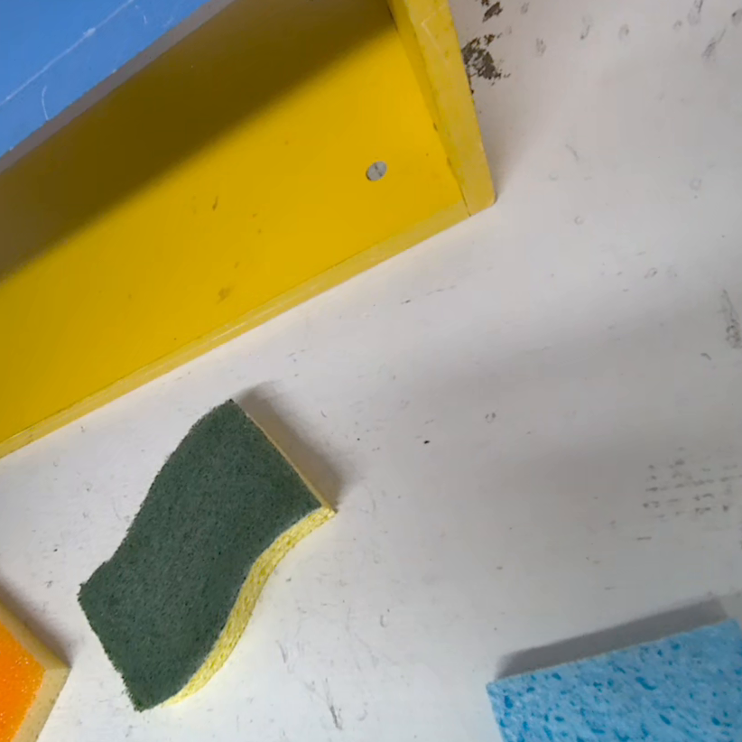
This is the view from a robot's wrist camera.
Input: Is the green-topped sponge too wide for gripper fingers that max out at 15 cm? Answer yes or no.
Output: No
Input: To get the green-topped sponge to the horizontal middle of the wrist-camera image, which way does it need to be moved sideways?
Output: right
